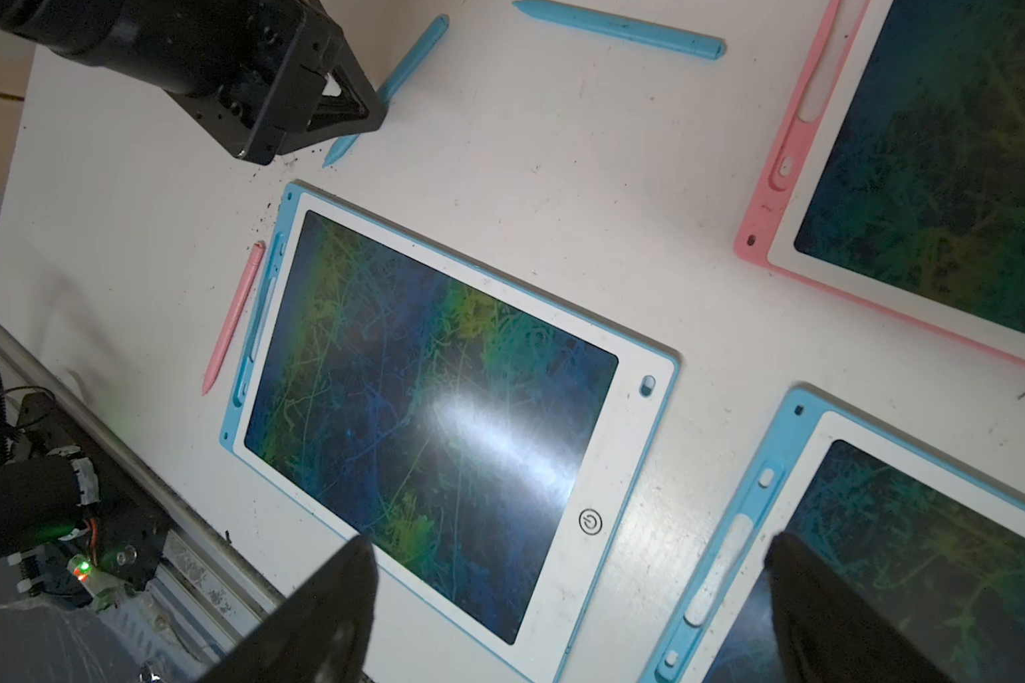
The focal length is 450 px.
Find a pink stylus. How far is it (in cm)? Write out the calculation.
Position in the image: (257, 251)
Edge pixels: (204, 395), (261, 241)
Apparent size = sqrt((261 - 204)^2 + (395 - 241)^2) = 164 px
Physical size: about 12.3 cm
Depth = focal length * physical size / apparent size = 450 * 12.3 / 164 = 33.8 cm
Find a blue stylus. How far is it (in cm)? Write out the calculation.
Position in the image: (620, 26)
Edge pixels: (513, 3), (725, 51)
Apparent size = sqrt((725 - 513)^2 + (51 - 3)^2) = 217 px
Physical size: about 12.1 cm
Depth = focal length * physical size / apparent size = 450 * 12.1 / 217 = 25.1 cm
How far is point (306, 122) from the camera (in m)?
0.235
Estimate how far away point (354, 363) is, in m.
0.291
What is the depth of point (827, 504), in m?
0.202
